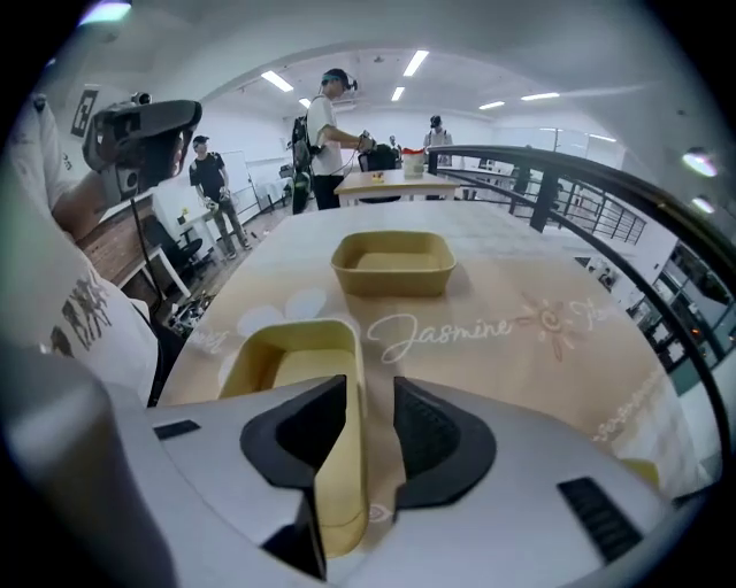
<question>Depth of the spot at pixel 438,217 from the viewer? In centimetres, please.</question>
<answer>44.8 centimetres.</answer>
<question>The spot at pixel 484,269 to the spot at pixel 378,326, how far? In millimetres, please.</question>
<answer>209 millimetres.</answer>
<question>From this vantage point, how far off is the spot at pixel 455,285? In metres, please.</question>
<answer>0.240 metres.</answer>
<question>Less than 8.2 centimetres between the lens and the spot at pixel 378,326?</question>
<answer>Nope.</answer>
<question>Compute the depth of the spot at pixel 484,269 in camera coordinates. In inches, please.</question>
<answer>10.3 inches.</answer>
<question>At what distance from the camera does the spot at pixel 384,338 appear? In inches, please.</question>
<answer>7.4 inches.</answer>
